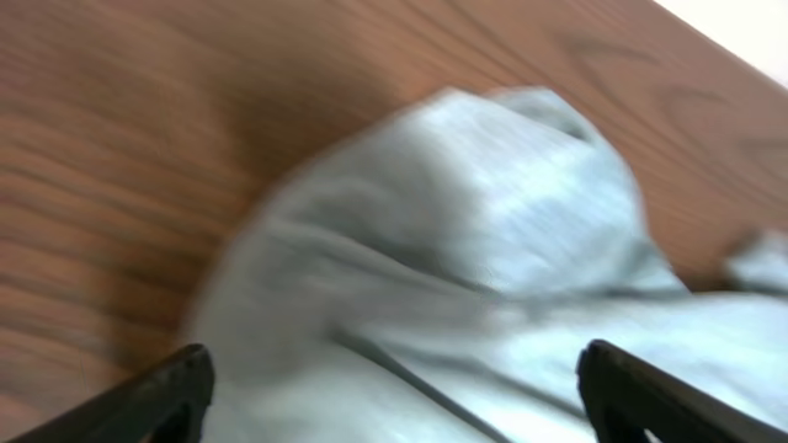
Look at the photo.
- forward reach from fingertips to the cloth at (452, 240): 94 millimetres.
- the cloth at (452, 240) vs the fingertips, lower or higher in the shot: Higher.
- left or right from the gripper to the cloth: Right.
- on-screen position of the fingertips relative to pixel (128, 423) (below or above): Above.
